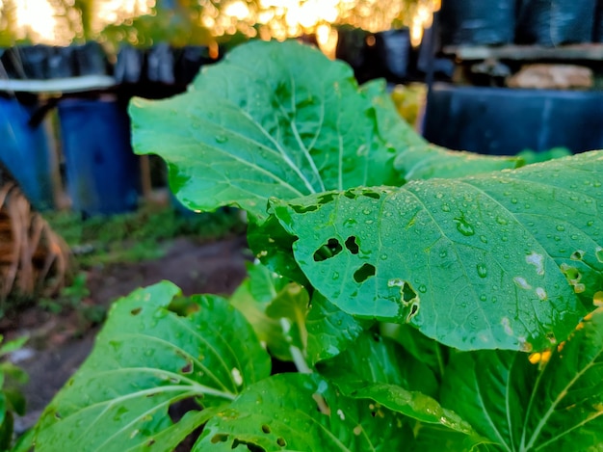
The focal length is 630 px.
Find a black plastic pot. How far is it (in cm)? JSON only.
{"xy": [393, 53], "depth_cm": 352.0}
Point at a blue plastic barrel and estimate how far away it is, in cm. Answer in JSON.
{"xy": [98, 156], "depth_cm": 449.1}
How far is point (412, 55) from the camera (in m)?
3.479
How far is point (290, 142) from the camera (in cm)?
200.2
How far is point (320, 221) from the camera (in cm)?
160.1
